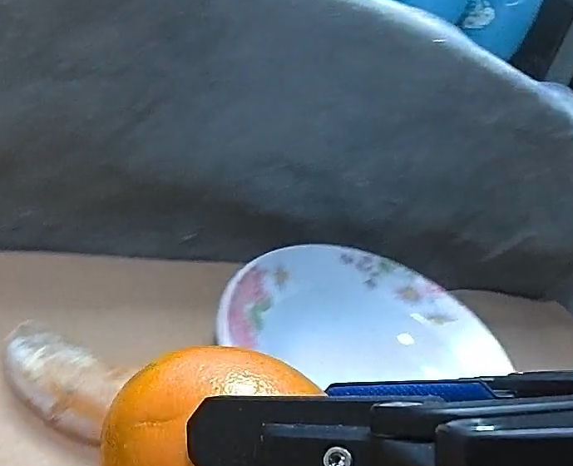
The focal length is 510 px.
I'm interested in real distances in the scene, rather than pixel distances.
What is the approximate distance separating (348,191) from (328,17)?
0.115m

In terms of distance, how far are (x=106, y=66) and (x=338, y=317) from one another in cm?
19.1

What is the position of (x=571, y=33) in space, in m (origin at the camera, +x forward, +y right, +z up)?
(1.230, 0.804, 0.620)

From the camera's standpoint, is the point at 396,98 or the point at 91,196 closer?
the point at 91,196

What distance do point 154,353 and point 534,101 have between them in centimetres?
30.3

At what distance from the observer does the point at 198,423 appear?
9.8cm

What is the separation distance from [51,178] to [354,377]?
7.73 inches

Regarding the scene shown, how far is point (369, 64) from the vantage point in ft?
0.912

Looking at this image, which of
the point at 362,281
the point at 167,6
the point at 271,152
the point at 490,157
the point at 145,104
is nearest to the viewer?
the point at 167,6

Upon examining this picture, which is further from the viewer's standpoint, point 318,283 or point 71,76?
point 318,283

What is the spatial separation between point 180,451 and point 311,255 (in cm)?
21.2

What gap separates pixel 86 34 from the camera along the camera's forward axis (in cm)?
22.0

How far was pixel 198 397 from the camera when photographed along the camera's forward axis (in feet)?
0.372

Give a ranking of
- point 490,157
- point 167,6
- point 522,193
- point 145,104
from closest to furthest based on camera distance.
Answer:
point 167,6 < point 145,104 < point 490,157 < point 522,193

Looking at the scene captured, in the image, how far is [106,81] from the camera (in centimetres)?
23.6

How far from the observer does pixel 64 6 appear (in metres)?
0.207

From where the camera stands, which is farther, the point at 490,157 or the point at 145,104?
the point at 490,157

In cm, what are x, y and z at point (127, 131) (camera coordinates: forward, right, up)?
(25.6, -8.0, 5.6)

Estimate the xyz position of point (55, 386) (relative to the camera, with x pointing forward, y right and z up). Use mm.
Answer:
(179, -91, -57)

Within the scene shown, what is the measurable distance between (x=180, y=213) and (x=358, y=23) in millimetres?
149

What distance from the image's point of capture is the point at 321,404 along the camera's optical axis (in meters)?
0.083

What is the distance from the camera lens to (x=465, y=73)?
300 millimetres

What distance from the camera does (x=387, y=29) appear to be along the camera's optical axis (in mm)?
269
